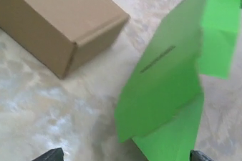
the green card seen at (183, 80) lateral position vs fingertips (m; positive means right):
0.034
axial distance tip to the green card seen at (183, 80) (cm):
4.7
